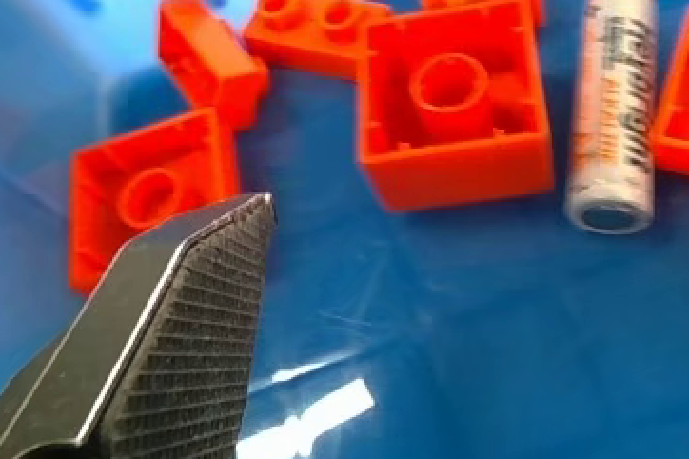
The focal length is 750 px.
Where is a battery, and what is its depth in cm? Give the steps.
Position in the image: (608, 200)
Edges: (574, 108), (651, 109)
Size in pixels = sqrt((651 - 574)^2 + (109 - 108)^2) = 77 px
Actual size: about 1.4 cm
Depth = focal length * actual size / size in pixels = 750 * 1.4 / 77 = 13.6 cm
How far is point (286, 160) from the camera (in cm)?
16.9
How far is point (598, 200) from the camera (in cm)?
13.6
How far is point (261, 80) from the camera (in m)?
0.177
